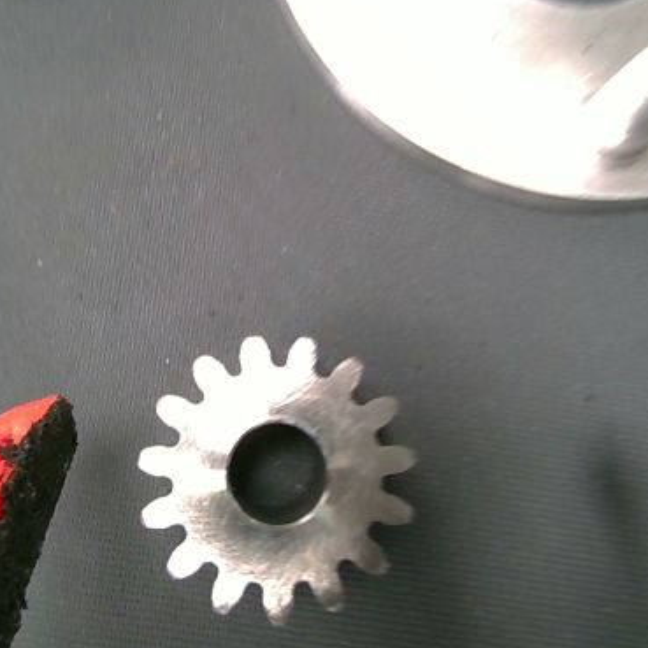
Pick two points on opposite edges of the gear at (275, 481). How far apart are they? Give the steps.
Physical size ≈ 3.7 cm
Edges: (271, 620), (279, 366)
Size in the image = √((279 − 271)² + (620 − 366)²) = 254 px
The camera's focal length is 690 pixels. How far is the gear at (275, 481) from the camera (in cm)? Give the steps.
Distance from the camera = focal length × physical size ÷ size in the image = 690 × 3.7 ÷ 254 = 10.1 cm
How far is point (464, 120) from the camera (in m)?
0.135
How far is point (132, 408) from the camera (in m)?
0.124
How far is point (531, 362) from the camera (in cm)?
13.2
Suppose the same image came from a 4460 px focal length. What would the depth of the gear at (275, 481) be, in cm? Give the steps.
Distance from the camera = focal length × physical size ÷ size in the image = 4460 × 3.7 ÷ 254 = 65.0 cm
